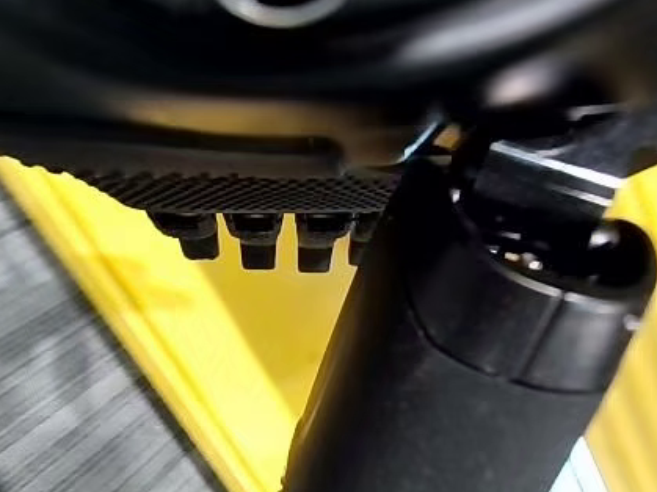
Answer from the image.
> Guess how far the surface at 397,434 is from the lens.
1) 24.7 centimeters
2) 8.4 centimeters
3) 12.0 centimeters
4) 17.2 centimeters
2
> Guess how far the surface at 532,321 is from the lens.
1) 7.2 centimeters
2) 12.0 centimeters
1
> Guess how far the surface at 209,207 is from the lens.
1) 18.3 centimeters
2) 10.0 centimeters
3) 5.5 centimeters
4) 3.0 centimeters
2
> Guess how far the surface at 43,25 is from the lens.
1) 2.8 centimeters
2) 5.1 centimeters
2
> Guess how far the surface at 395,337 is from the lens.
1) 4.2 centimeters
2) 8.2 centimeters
2
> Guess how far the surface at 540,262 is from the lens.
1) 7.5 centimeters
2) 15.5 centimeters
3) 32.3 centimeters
1
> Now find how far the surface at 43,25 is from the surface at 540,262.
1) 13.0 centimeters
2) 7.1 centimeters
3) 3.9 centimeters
2
